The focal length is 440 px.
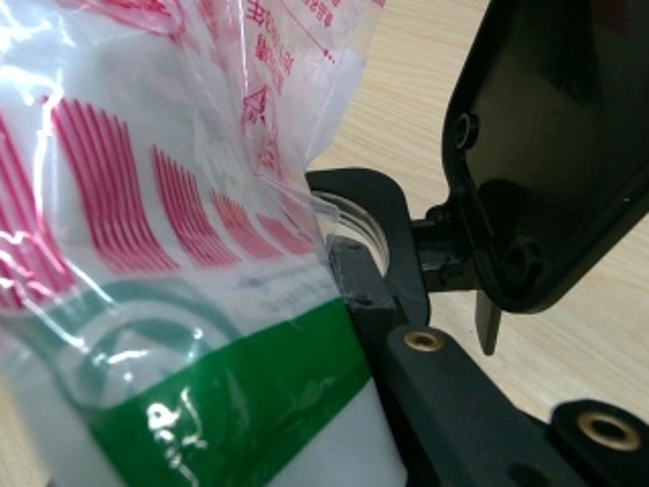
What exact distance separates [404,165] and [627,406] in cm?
16.3

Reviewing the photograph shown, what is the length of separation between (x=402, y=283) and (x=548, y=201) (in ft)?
0.138

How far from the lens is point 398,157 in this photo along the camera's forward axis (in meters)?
0.282

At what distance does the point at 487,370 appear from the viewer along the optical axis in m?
0.188

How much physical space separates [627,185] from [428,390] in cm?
4.4

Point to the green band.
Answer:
(242,404)

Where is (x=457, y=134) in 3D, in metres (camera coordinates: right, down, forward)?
(0.039, -0.032, 0.134)

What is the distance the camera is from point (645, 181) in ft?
0.224

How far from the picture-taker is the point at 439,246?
13.0cm

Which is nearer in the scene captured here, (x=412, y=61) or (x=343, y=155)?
(x=343, y=155)

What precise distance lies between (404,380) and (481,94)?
0.302ft

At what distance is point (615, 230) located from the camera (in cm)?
7.4

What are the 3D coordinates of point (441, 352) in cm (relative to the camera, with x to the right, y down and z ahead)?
(1.8, 1.7, 7.0)

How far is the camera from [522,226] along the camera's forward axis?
0.329 feet

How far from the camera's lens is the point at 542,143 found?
0.316 ft

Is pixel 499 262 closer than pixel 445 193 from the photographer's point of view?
Yes

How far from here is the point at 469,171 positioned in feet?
0.426

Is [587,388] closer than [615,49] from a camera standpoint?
No
